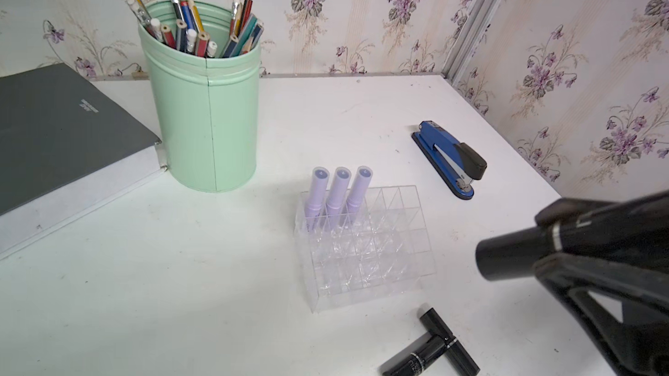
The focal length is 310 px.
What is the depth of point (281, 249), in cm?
35.9
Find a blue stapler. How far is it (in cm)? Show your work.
Location: (460, 166)
Edges: (436, 170), (463, 143)
Apparent span = √((463 - 436)² + (170 - 143)²) = 38 px
Actual span ≈ 6.0 cm
Depth = focal length · actual span / apparent span = 310 · 6.0 / 38 = 48.9 cm
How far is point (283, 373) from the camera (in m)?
0.285
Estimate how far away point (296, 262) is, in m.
0.355
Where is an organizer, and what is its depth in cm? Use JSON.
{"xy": [366, 254], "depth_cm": 38.9}
